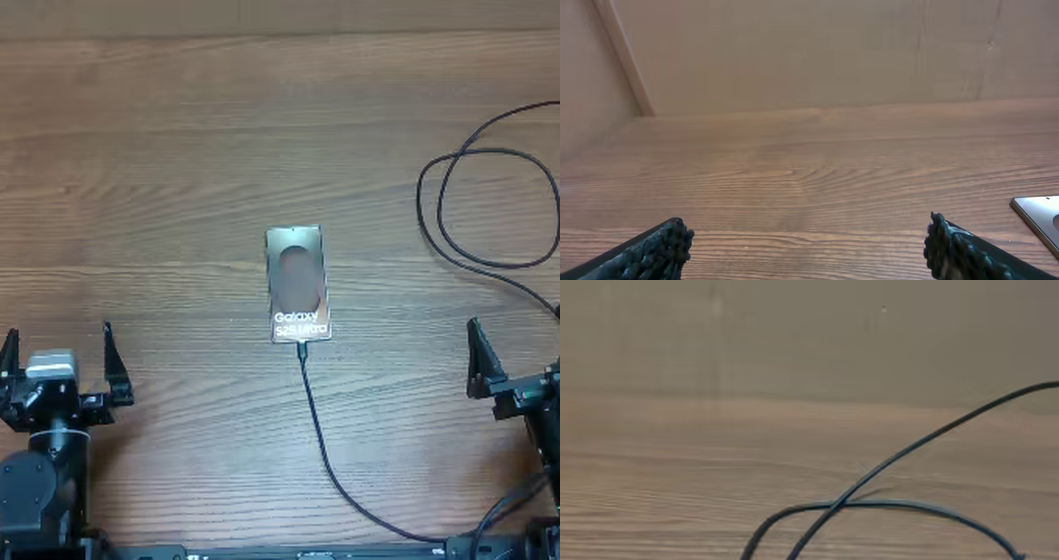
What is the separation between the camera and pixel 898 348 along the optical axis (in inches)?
24.13

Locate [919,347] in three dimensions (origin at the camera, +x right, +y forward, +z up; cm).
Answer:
(12.3, 61.0, 8.3)

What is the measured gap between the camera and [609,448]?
0.528 metres

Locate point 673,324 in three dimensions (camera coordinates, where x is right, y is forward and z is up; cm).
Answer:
(-16.8, 62.4, 11.8)

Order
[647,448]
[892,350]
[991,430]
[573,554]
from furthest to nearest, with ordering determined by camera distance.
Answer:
[892,350], [991,430], [647,448], [573,554]

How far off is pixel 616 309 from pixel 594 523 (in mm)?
313

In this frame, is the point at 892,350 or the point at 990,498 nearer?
the point at 990,498

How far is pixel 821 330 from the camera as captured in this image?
2.006ft

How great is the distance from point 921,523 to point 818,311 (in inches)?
11.10

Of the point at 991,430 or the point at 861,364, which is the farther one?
the point at 861,364

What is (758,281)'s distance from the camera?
59.5 cm

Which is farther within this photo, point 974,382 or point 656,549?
point 974,382

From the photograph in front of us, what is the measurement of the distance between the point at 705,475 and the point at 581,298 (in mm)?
308

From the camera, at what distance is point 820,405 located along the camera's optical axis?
2.080 feet

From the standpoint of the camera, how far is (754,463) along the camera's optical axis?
504mm

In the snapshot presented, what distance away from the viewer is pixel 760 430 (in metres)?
0.569

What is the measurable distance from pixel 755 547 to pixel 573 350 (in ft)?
1.364

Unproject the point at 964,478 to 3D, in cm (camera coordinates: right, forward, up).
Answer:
(13.8, 49.0, -5.3)

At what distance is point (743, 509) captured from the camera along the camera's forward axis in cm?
43.8

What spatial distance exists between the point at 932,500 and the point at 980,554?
0.072 m

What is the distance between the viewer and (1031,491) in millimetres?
474

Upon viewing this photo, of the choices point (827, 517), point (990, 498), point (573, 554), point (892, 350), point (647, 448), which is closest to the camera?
point (573, 554)

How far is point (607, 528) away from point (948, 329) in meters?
0.415
